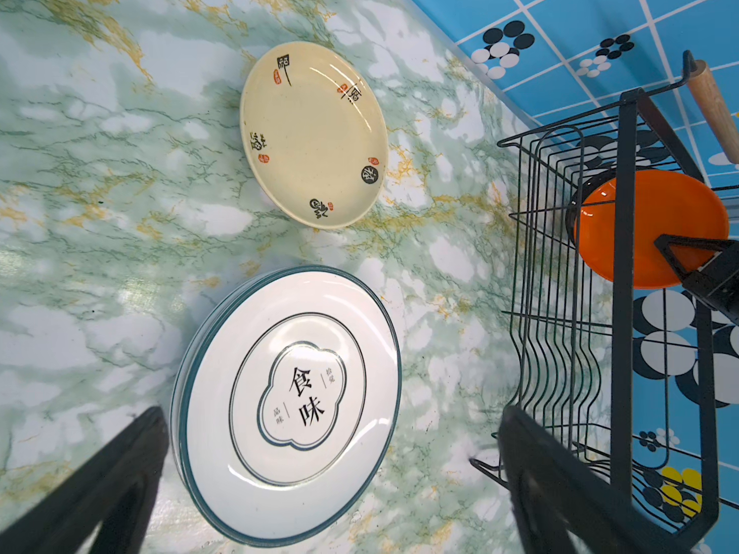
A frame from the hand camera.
Distance from the fingertips to the dish rack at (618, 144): 408 millimeters.
The horizontal and vertical correction to target the cream plate at (311, 121) is 13 millimeters to the left and 33 millimeters up.
The distance between the lens and the cream plate at (311, 121) is 311 millimeters.
